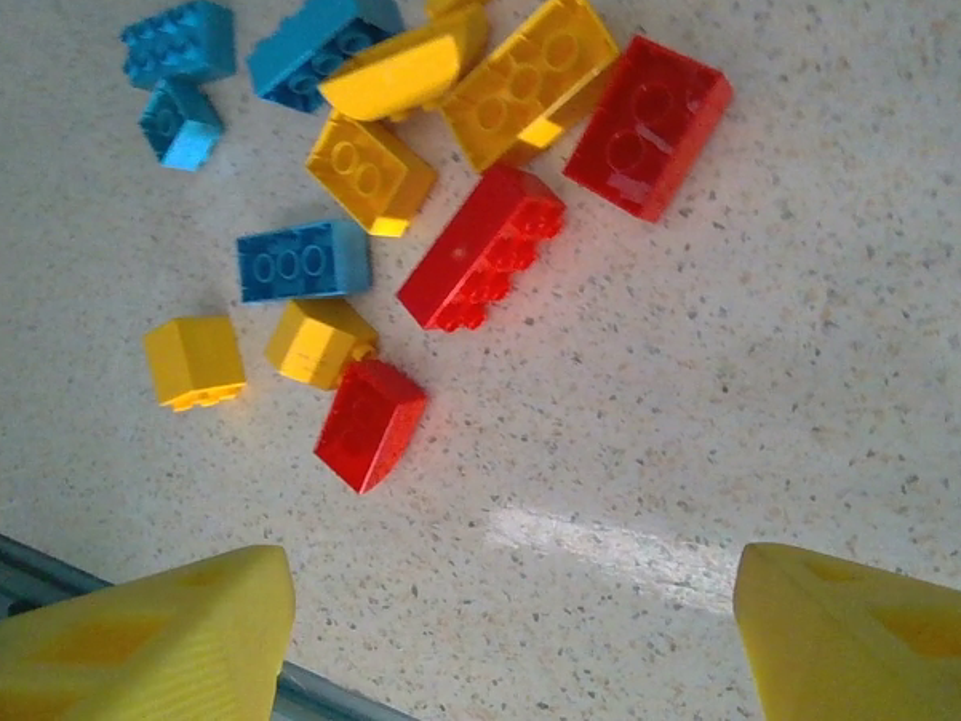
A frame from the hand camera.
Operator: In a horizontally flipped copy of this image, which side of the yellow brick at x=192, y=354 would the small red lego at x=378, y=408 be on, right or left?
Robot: left
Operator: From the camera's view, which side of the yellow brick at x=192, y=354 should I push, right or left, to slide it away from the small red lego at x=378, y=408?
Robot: right
